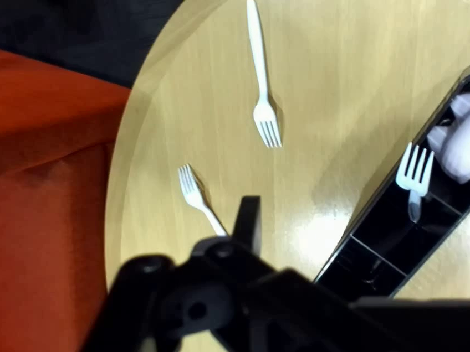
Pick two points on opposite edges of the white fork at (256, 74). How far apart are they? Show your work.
Real size ~ 14.6 cm
Edge pixels: (246, 14), (270, 147)
Apparent size = sqrt((270 - 246)**2 + (147 - 14)**2) = 135 px
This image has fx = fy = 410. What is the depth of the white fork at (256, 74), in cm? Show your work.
Depth = focal length * real size / apparent size = 410 * 14.6 / 135 = 44.3 cm
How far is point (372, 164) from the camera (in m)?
0.430
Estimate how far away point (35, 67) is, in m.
1.005
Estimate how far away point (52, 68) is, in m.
1.027
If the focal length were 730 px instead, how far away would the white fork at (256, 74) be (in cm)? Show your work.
Depth = focal length * real size / apparent size = 730 * 14.6 / 135 = 78.9 cm
